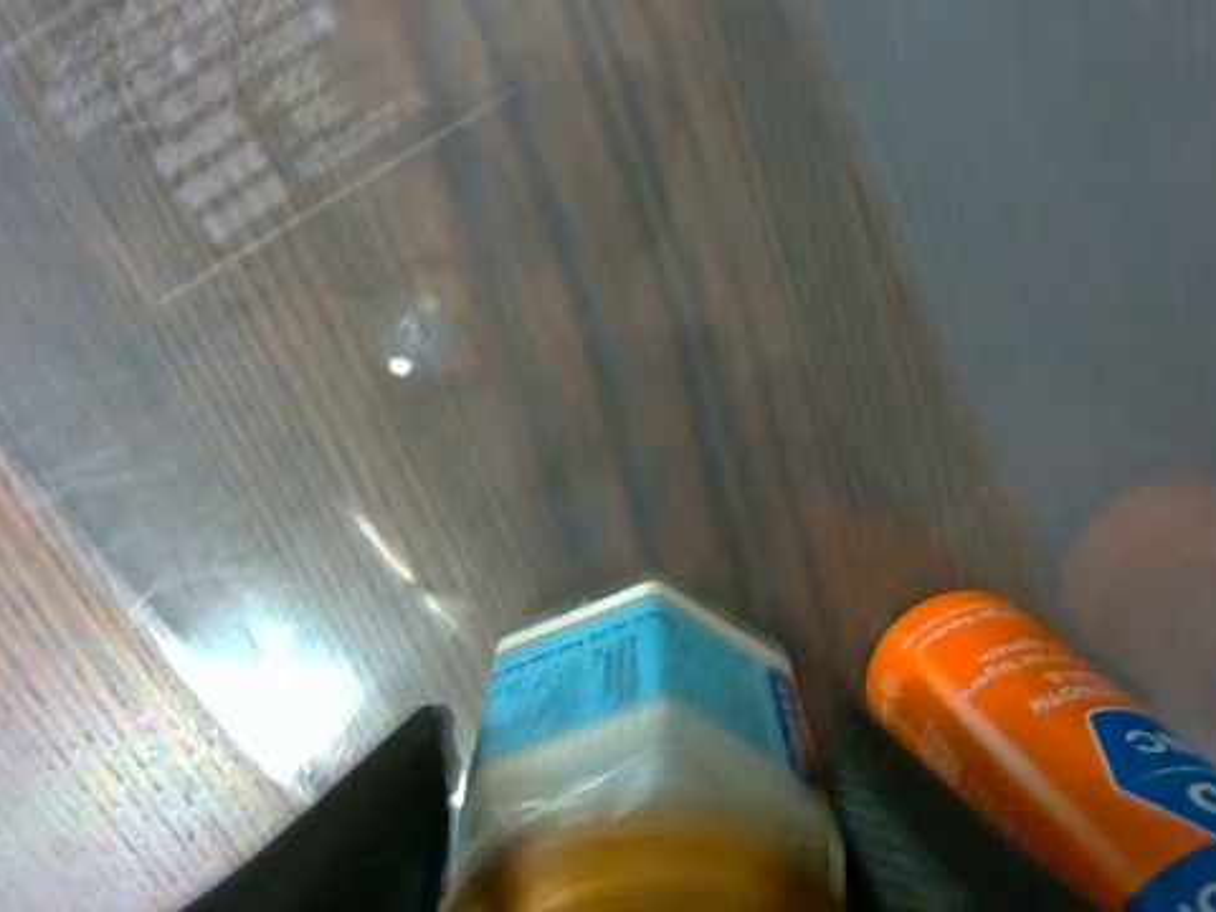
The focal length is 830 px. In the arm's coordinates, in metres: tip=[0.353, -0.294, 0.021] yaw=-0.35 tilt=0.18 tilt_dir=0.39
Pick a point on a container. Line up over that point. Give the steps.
Container: pixel (1118, 806)
Going straight down, the gripper lands at: (614, 616)
Offset right in the image ~ 0.049 m
Offset up in the image ~ 0.000 m
Image right, in the arm's axes = (cos(yaw), sin(yaw)) = (cos(-0.35), sin(-0.35)) = (0.939, -0.343)
Image up, in the arm's axes = (-sin(yaw), cos(yaw)) = (0.343, 0.939)
Move = offset right * image right + offset up * image up = 0.049 * (0.939, -0.343) + 0.000 * (0.343, 0.939) = (0.046, -0.017) m
New position = tip + move = (0.353, -0.294) + (0.046, -0.017) = (0.399, -0.311) m
Length of the move = sqrt(0.046**2 + (-0.017)**2) = 0.049 m
Lined up before moving (within 0.02 m)? 0.049 >= 0.02, so no
